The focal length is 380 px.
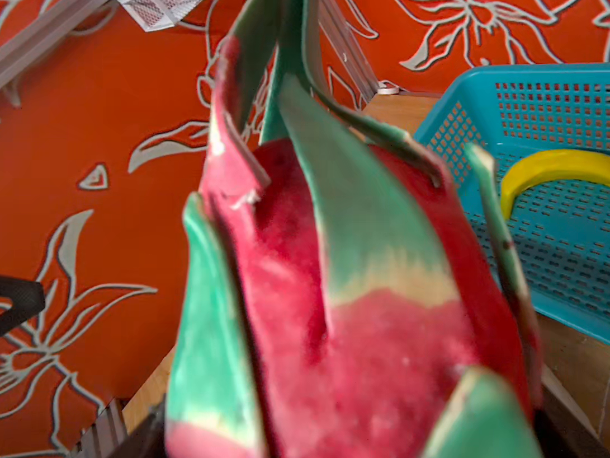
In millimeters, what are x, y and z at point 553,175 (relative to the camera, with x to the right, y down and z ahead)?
(292, -58, 399)

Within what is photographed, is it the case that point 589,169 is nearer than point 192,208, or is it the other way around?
point 192,208

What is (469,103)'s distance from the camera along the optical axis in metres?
0.468

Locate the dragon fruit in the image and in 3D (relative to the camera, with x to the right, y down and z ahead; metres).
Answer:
[345,321], at (0.007, 0.014, 0.065)

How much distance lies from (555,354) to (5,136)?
0.692 metres

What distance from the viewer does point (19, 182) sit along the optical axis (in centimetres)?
56.9

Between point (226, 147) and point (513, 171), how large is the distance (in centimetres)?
44.1

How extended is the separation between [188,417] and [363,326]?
1.31 inches

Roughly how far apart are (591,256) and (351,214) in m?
0.395

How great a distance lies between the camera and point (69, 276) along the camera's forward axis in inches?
25.04

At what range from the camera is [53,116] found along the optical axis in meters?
0.562

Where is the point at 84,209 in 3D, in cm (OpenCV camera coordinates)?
(-32.3, -3.3, 61.9)

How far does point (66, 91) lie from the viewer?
22.04 inches

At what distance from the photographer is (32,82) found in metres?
0.539

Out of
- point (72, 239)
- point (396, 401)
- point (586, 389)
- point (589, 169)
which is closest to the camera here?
point (396, 401)

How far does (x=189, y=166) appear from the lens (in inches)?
26.71

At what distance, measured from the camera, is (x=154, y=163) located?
25.55 inches

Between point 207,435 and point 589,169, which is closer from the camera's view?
point 207,435
